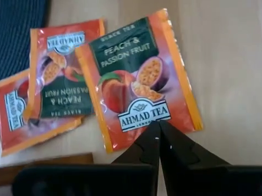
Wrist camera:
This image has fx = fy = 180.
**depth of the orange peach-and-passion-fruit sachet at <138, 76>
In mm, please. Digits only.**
117

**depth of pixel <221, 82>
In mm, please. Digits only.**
105

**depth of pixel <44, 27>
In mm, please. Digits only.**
168

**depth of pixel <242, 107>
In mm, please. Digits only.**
98

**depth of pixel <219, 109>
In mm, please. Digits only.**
102

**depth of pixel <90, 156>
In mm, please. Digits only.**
124

